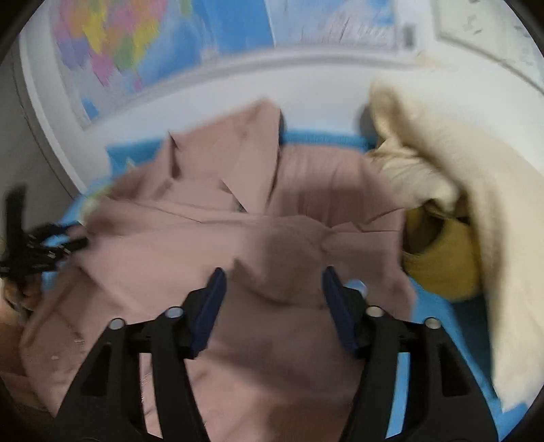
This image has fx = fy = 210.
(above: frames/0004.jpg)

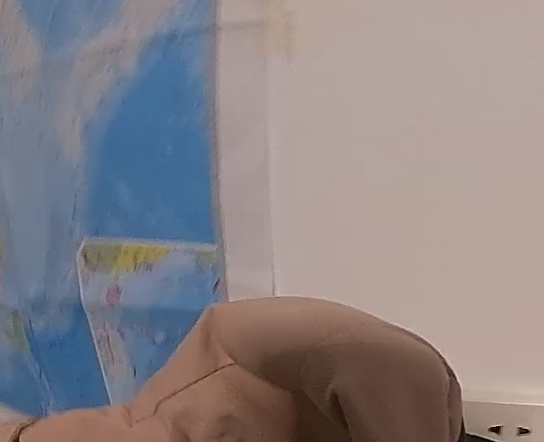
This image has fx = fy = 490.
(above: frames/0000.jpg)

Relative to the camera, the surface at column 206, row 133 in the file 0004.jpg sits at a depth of 28.1 centimeters.
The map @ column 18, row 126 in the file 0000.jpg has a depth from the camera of 36.2 centimeters.
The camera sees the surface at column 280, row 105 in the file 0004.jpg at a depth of 22.9 centimeters.
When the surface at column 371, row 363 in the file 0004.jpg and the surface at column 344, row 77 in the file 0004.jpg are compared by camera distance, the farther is the surface at column 344, row 77 in the file 0004.jpg.
